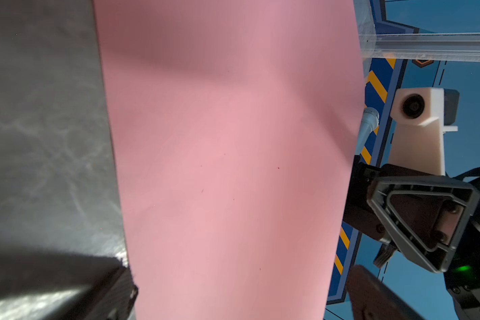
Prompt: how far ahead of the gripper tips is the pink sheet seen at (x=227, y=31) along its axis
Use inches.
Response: 2.2

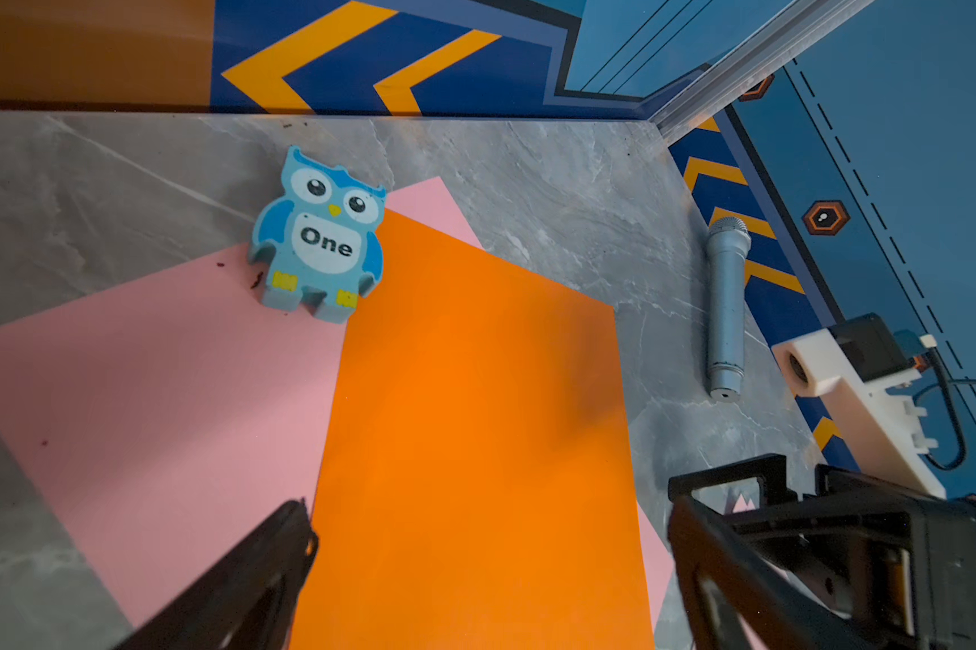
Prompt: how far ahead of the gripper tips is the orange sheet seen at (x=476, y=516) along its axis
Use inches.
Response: 2.4

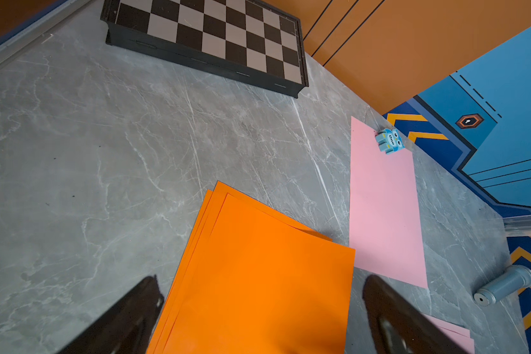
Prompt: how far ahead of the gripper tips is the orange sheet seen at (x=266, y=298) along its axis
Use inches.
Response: 4.6

